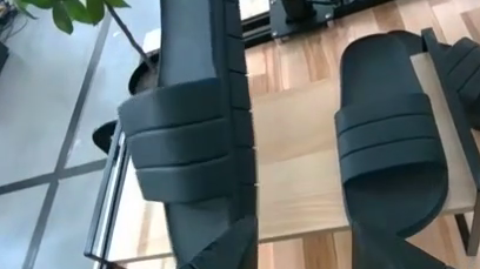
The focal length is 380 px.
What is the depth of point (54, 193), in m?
2.135
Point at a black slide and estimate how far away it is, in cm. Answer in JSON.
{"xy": [392, 156], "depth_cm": 32.8}
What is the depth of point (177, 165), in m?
0.229
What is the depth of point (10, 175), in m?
2.372
